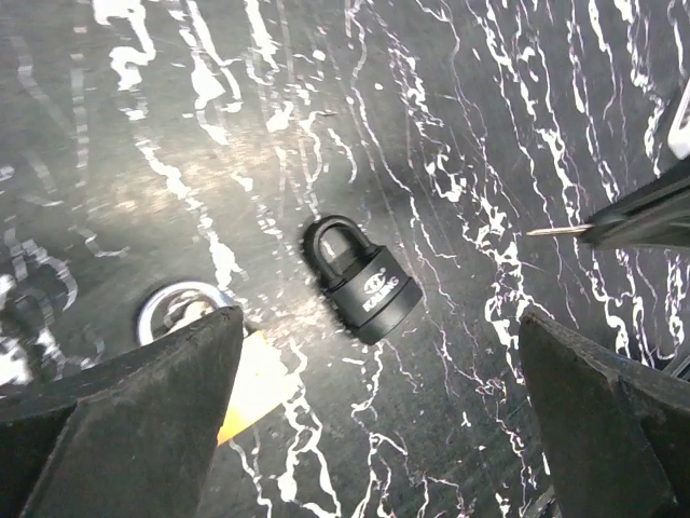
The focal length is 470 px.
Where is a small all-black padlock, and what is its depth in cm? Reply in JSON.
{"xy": [373, 294], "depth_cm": 32.0}
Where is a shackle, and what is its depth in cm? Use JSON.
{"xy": [335, 221], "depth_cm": 31.9}
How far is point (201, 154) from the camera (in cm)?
28.3
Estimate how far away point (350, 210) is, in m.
0.337
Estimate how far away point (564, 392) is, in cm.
11.1
